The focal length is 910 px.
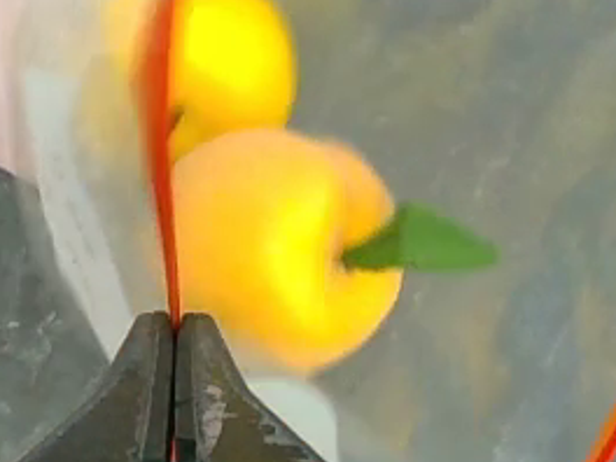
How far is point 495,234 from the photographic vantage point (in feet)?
1.55

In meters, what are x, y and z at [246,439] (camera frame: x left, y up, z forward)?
(0.006, -0.021, 0.094)

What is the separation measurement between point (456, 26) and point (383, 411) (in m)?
0.21

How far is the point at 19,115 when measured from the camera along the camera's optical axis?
0.40 m

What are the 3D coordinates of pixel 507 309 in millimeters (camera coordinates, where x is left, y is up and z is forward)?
(-96, -38, 463)

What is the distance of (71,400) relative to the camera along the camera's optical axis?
37.1 cm

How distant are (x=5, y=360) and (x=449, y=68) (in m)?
0.27

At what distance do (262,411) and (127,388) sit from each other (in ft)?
0.06

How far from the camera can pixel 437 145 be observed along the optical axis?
1.562 ft

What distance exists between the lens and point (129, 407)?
102 millimetres

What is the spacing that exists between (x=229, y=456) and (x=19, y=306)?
0.31 meters

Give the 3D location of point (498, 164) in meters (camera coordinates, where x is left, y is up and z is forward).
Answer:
(-0.097, 0.035, 0.487)

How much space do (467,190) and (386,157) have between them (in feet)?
0.15

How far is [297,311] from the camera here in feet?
0.85

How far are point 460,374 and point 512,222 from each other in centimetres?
8.7

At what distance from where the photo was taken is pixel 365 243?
26.6cm

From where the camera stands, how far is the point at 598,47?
537mm

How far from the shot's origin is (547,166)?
1.637 feet
